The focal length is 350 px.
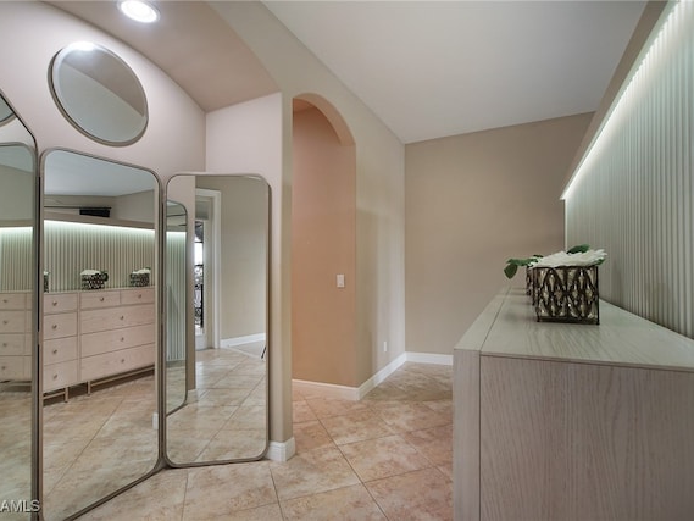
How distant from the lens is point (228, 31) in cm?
187

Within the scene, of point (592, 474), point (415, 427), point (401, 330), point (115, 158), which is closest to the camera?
point (592, 474)

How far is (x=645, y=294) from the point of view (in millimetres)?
1244

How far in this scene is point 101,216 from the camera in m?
1.78

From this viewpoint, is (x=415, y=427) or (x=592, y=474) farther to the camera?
(x=415, y=427)

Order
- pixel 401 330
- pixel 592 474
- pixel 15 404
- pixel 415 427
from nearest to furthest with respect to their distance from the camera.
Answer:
pixel 592 474 < pixel 15 404 < pixel 415 427 < pixel 401 330

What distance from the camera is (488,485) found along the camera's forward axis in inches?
28.1

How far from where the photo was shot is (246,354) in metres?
2.26

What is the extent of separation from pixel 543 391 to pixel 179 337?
6.61 ft

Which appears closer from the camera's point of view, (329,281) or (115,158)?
(115,158)

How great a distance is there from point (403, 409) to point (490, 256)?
2067mm

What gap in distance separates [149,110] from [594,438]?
2.45m

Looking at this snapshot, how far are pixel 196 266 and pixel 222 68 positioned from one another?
47.7 inches

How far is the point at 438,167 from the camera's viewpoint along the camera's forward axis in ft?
14.1

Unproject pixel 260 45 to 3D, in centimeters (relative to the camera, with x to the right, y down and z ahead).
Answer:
(-50, -125, 203)

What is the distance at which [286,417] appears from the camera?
2200mm

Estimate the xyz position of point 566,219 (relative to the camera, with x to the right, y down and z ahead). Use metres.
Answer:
(2.08, -0.39, 3.30)

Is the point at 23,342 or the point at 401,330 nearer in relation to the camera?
the point at 23,342

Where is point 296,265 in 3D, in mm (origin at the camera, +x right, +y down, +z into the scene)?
(-501, 50, 3489)

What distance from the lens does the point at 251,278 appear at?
2267 mm

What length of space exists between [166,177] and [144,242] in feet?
1.43

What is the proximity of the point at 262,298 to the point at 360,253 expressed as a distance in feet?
4.21

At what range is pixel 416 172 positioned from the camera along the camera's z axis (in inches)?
174
